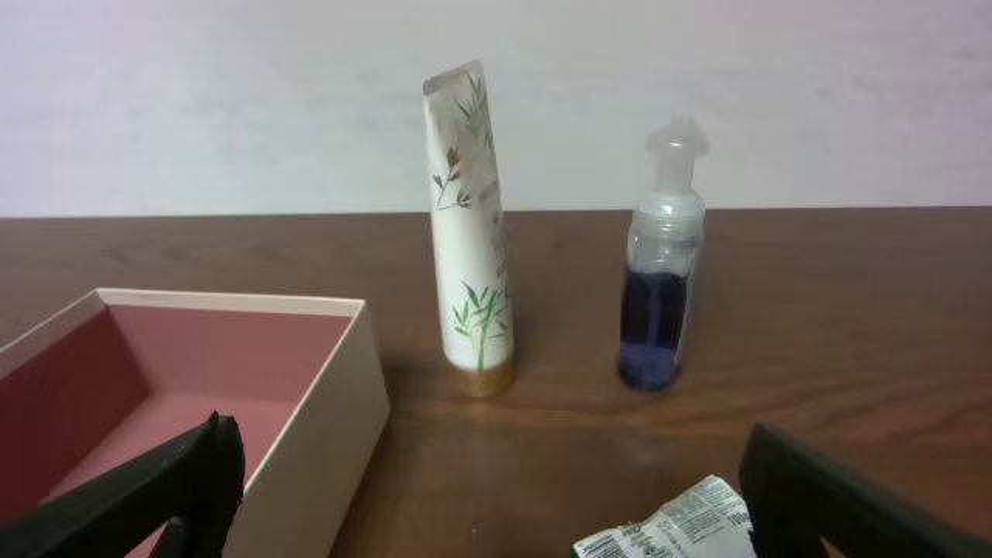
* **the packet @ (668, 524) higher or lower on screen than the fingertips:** lower
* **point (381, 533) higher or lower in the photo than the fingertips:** lower
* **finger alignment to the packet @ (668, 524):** right 8 centimetres, then down 12 centimetres
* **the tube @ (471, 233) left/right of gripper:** left
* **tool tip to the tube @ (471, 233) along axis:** 19 centimetres
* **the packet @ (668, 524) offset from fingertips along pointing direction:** 9 centimetres
